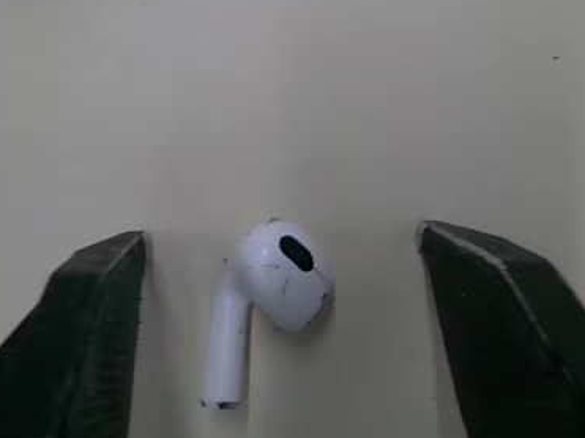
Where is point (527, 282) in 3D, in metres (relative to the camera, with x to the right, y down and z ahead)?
(0.028, 0.008, 0.077)

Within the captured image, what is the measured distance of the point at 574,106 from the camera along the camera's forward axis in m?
0.11

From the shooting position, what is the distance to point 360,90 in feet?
0.35

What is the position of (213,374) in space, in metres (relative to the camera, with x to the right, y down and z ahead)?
(-0.013, 0.026, 0.103)

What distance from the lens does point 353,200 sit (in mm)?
106

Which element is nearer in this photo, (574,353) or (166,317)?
(574,353)

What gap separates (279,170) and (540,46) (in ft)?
0.16

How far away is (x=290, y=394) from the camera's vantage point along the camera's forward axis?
0.348 ft

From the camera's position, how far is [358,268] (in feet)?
0.35

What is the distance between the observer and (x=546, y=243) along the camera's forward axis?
0.355 ft

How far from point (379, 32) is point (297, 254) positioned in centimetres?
4.1

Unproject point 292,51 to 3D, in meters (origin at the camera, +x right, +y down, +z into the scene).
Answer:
(0.000, -0.029, 0.107)

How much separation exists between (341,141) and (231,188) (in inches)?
0.81

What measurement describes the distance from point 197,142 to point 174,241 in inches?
0.70

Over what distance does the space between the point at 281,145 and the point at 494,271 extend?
42 millimetres

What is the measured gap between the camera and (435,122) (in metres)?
0.11

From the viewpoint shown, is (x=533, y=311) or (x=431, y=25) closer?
(x=533, y=311)

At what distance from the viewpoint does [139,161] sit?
10.7 centimetres

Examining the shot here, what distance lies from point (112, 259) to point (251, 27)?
1.90 inches

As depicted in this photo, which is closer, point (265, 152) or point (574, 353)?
point (574, 353)

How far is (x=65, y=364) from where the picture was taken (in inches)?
2.57
